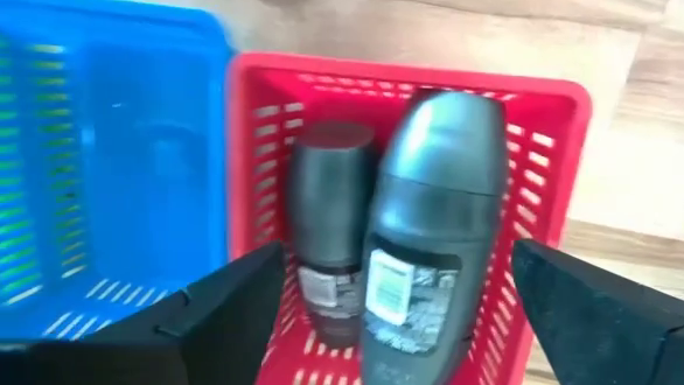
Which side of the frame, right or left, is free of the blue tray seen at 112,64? Right
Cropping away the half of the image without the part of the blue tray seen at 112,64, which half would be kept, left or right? Left
